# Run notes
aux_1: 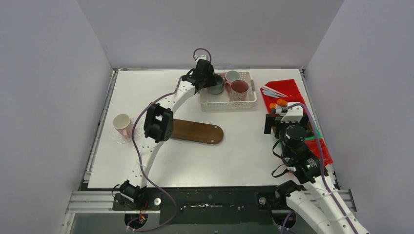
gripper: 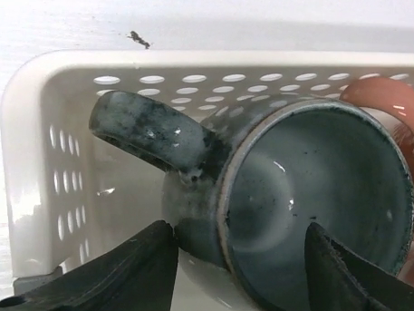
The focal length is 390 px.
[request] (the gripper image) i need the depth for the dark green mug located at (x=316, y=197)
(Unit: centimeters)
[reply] approximately 16.3 centimeters
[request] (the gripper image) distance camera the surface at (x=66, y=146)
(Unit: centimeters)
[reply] approximately 14.4 centimeters
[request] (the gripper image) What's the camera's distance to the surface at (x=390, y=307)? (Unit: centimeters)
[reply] approximately 6.6 centimeters
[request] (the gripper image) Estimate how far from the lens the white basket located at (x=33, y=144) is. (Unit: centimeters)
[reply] approximately 11.6 centimeters
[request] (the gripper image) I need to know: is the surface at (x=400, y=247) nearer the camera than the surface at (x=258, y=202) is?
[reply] yep
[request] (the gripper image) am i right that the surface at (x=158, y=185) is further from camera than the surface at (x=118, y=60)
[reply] yep
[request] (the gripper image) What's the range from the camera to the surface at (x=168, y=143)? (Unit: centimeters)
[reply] approximately 11.7 centimeters
